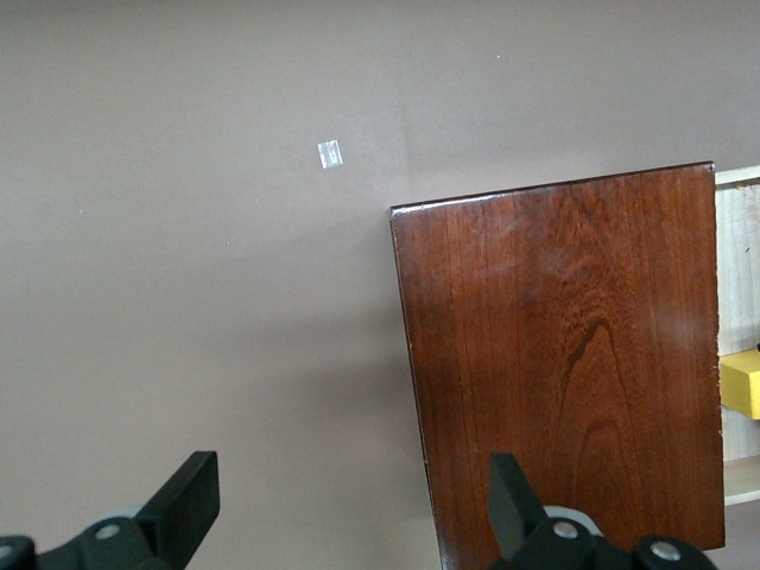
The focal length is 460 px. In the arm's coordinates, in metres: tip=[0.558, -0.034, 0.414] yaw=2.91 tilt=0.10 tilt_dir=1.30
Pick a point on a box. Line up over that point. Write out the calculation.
Box: pixel (569, 355)
Where the gripper would land: (376, 279)
Offset right in the image ≈ 0.161 m
Offset up in the image ≈ -0.035 m
Image right, in the arm's axes = (cos(yaw), sin(yaw)) = (cos(2.91), sin(2.91)) = (-0.973, 0.230)
Image up, in the arm's axes = (-sin(yaw), cos(yaw)) = (-0.230, -0.973)
Move = offset right * image right + offset up * image up = 0.161 * (-0.973, 0.230) + (-0.035) * (-0.230, -0.973) = (-0.149, 0.071) m
Target = tip + move = (0.558, -0.034) + (-0.149, 0.071) = (0.409, 0.037) m
Distance to move = sqrt((-0.149)^2 + 0.071^2) = 0.165 m
Lined up before moving (within 0.02 m)? 0.165 >= 0.02, so no
